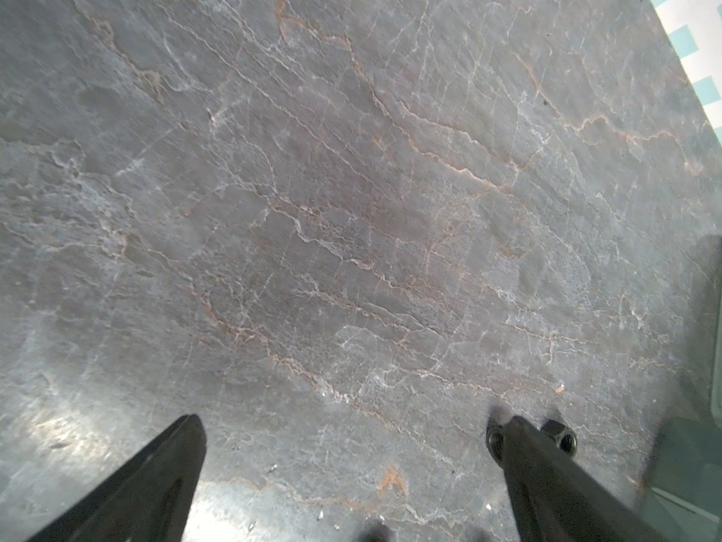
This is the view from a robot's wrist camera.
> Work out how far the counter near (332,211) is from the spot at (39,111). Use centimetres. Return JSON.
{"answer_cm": 12}
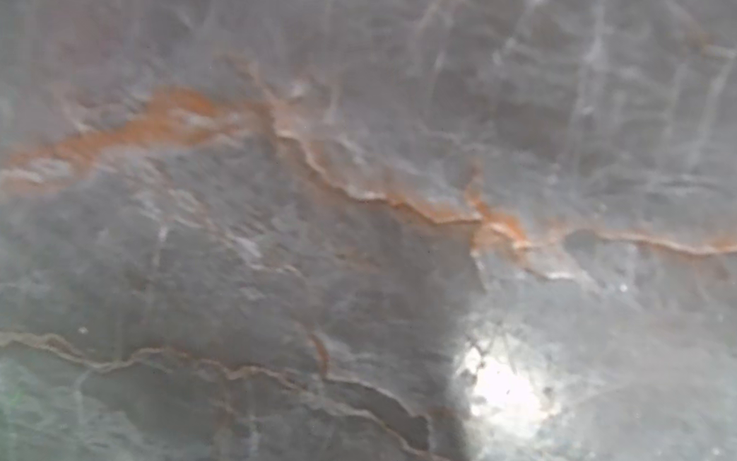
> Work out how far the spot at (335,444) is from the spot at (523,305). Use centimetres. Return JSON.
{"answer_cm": 4}
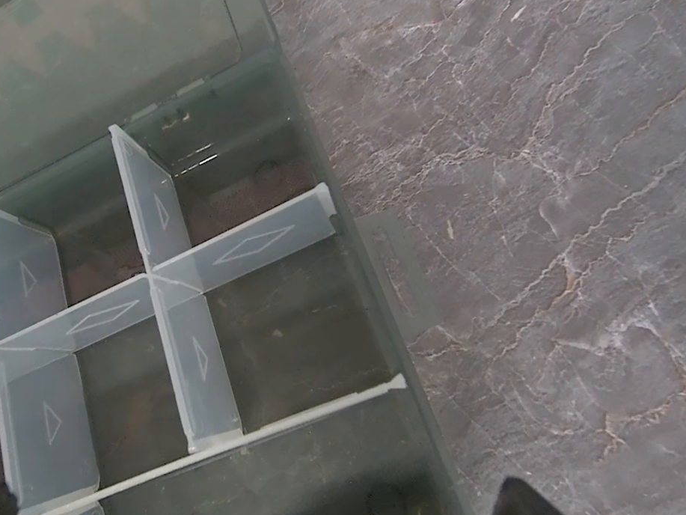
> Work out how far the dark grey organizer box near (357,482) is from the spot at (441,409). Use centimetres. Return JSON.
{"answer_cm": 4}
